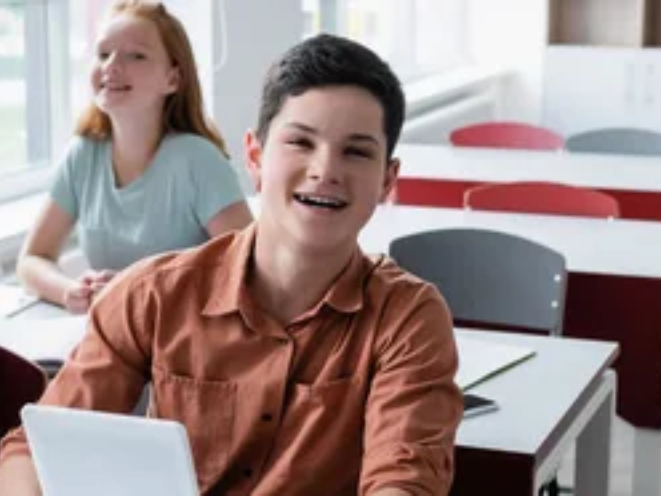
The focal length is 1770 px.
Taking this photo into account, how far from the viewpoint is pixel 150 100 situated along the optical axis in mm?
3037

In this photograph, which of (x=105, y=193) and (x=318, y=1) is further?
(x=318, y=1)

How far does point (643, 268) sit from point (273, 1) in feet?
7.13

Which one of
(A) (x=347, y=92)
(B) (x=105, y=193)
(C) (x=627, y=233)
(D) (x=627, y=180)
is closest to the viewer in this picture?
(A) (x=347, y=92)

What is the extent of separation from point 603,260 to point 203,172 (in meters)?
0.83

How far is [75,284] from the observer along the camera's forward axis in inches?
110

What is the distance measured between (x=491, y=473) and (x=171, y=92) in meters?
1.26

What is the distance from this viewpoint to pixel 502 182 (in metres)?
4.36

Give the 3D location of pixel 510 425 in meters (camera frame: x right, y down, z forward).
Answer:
(0.22, 0.21, 2.13)

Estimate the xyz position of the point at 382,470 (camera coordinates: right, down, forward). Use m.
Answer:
(0.05, 0.20, 1.59)

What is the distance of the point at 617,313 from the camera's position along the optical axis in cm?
326

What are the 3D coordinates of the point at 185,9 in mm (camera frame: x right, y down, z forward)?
(-394, -647, 4807)

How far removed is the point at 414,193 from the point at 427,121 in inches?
89.2

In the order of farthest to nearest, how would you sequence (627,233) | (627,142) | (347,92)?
(627,142)
(627,233)
(347,92)

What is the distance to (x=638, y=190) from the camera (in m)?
4.33

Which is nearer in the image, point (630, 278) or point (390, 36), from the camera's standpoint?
point (630, 278)

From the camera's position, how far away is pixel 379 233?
12.0ft

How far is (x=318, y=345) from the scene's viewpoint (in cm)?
174

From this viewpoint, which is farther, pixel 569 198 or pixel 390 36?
pixel 390 36

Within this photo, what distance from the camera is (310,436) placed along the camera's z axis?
5.58 ft

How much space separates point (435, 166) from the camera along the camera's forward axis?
184 inches

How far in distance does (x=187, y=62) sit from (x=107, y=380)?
4.74ft

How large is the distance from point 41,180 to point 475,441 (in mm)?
2547
